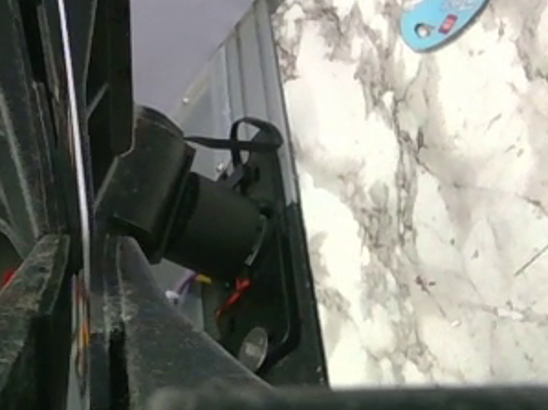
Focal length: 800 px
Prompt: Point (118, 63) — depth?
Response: Maybe 8.9 in.

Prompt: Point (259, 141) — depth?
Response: Maybe 24.0 in.

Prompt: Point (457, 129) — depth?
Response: Maybe 17.1 in.

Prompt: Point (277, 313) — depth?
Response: Maybe 19.5 in.

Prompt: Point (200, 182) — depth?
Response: Maybe 20.6 in.

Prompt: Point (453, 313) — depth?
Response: Maybe 15.2 in.

